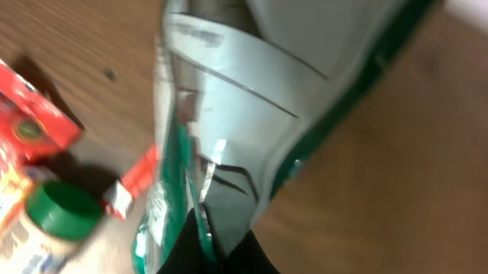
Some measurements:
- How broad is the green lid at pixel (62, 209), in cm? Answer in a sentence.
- The green lid at pixel (62, 209) has a width of 6.4 cm.
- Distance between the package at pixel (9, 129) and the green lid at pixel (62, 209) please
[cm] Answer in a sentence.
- The 3D distance between the package at pixel (9, 129) and the green lid at pixel (62, 209) comes to 10.3 cm.
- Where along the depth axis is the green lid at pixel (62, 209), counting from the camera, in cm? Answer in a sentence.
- Judging by eye, the green lid at pixel (62, 209) is 24.6 cm from the camera.
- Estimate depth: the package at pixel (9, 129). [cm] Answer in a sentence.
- In camera coordinates, the package at pixel (9, 129) has a depth of 27.5 cm.
